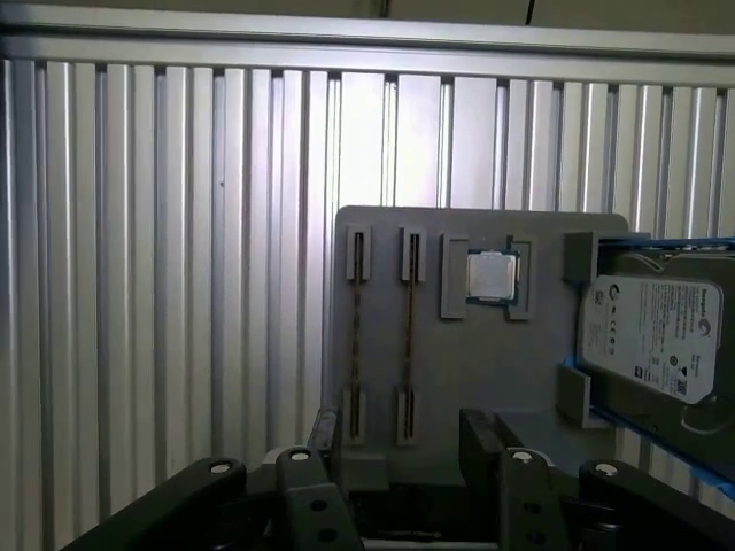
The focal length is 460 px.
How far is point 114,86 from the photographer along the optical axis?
12.07 inches

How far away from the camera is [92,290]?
31.3 cm

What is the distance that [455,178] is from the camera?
316 millimetres

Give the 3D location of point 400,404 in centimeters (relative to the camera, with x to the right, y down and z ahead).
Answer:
(2.2, 8.5, 31.0)

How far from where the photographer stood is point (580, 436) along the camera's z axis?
324 mm

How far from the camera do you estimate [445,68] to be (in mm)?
313

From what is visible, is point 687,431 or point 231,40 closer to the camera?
point 687,431

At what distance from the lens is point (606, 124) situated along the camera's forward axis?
323 mm

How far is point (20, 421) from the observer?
0.32 m

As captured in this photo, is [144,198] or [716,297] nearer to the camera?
[716,297]

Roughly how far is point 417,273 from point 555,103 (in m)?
0.16

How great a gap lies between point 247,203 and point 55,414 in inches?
7.96

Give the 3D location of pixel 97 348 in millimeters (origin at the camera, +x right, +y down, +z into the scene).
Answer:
(-190, 48, 316)

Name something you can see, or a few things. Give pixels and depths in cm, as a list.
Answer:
- grey holder (495,363): 31.9 cm
- ram (410,334): 31.2 cm

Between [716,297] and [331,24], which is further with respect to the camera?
[331,24]

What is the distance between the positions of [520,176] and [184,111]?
0.24 metres

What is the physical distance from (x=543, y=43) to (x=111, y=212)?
322mm

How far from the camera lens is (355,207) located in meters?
0.31
